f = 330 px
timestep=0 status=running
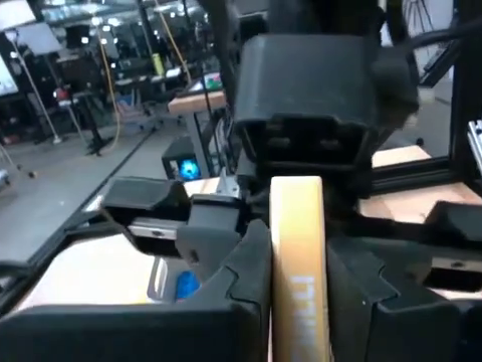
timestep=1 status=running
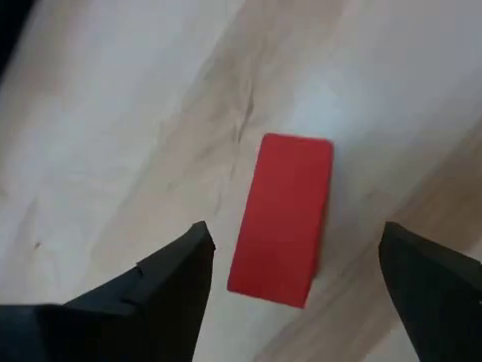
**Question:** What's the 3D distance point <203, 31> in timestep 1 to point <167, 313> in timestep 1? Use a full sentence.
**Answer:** As the crow flies, point <203, 31> in timestep 1 to point <167, 313> in timestep 1 is 11.4 centimeters.

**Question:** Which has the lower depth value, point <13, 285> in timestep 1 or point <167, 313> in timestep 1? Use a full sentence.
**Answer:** Between point <13, 285> in timestep 1 and point <167, 313> in timestep 1, the one more in the foreground is point <167, 313> in timestep 1.

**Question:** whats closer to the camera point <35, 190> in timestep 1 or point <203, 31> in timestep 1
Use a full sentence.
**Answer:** Comparing point <35, 190> in timestep 1 with point <203, 31> in timestep 1, the nearer to the camera is point <203, 31> in timestep 1.

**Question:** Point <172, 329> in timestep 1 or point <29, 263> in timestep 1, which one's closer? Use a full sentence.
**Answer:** Of point <29, 263> in timestep 1 and point <172, 329> in timestep 1, the camera is closer to point <172, 329> in timestep 1.

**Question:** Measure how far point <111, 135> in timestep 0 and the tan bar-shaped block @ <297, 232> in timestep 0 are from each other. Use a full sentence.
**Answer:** The real-world distance between point <111, 135> in timestep 0 and the tan bar-shaped block @ <297, 232> in timestep 0 is approximately 567.7 centimeters.

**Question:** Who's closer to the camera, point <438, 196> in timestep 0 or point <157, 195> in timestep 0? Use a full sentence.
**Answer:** Between point <438, 196> in timestep 0 and point <157, 195> in timestep 0, the lens is nearest to point <157, 195> in timestep 0.

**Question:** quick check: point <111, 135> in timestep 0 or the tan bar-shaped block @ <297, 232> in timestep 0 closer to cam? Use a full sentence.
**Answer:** Checking point <111, 135> in timestep 0 against the tan bar-shaped block @ <297, 232> in timestep 0, the one with less depth is the tan bar-shaped block @ <297, 232> in timestep 0.

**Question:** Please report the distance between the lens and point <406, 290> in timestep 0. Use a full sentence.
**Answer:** Along the camera's viewing axis, point <406, 290> in timestep 0 is 6.0 centimeters out.

